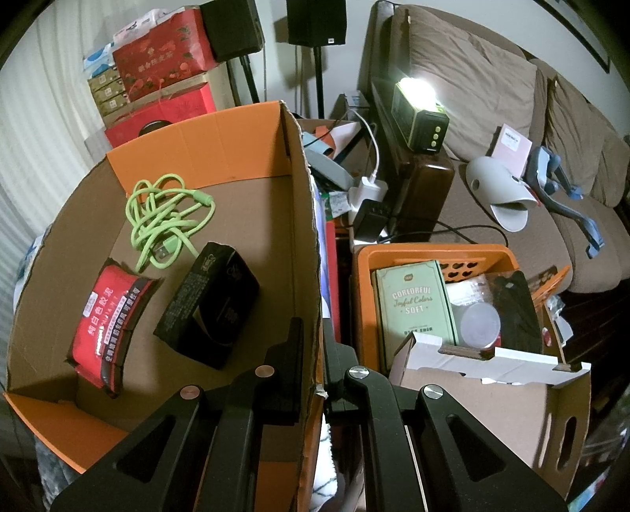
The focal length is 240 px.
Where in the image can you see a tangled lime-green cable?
(165, 221)

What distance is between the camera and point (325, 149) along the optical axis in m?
0.57

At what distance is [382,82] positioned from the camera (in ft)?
2.04

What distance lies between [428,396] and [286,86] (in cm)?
109.5

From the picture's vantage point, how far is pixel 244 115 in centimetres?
21.0

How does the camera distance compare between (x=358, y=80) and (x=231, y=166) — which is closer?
(x=231, y=166)

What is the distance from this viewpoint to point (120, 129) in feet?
1.45

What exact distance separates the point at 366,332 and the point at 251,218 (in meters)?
0.16

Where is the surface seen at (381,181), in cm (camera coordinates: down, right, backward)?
(-15.3, 13.9, -43.4)

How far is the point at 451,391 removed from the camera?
0.605 feet

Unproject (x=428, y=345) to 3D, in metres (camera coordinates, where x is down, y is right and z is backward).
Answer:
(0.065, 0.093, -0.164)

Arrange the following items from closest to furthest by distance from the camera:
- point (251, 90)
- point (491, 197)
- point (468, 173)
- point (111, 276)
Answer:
point (111, 276) → point (491, 197) → point (468, 173) → point (251, 90)

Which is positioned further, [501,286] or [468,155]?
[468,155]

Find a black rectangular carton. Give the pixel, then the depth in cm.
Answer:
(209, 307), 13.7 cm

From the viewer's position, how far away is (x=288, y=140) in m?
0.23

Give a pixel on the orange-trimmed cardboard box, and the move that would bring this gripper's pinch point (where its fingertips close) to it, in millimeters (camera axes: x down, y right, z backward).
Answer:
[221, 221], offset (-79, -92, -110)

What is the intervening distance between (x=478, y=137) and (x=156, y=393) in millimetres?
895

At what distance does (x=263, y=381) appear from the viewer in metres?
0.07

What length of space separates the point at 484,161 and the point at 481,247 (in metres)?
0.39

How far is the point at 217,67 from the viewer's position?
1.718ft
